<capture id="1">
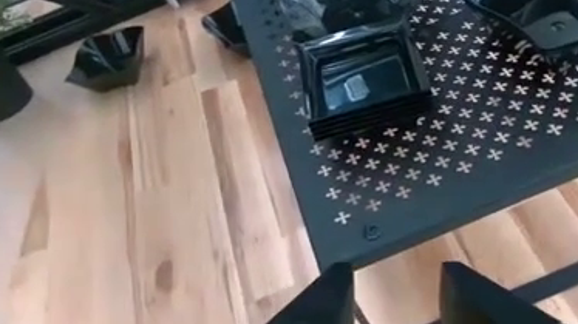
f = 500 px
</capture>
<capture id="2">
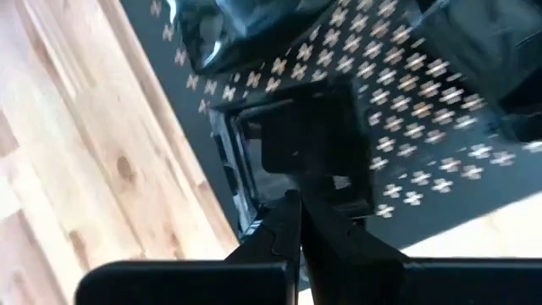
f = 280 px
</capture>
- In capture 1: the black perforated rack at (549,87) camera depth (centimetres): 24.6
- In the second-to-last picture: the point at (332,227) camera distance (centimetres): 23.8
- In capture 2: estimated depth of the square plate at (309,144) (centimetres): 14.1
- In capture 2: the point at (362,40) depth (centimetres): 14.4
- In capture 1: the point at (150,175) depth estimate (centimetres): 53.9
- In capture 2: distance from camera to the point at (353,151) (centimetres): 14.1
